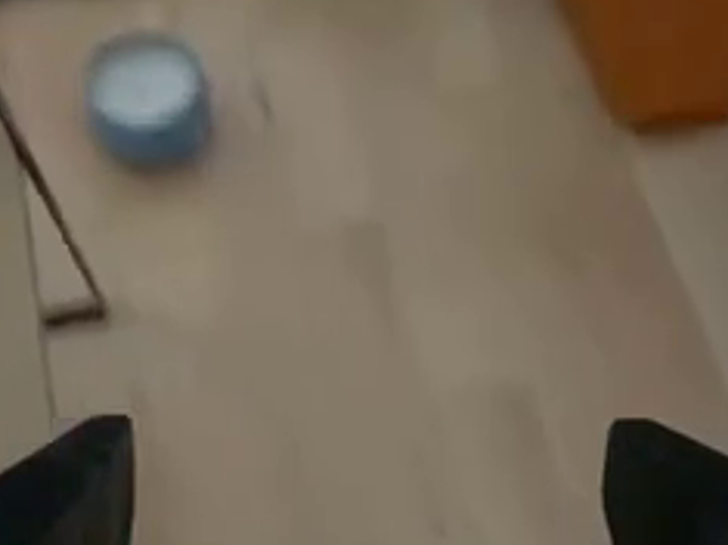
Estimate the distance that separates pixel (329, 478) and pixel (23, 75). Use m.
~0.287 m
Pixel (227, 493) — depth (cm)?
~44.7 cm
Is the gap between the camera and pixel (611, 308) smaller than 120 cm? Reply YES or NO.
YES
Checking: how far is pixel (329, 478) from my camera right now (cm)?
~45.2 cm
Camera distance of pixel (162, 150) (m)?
~0.516 m
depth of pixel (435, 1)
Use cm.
~58.2 cm
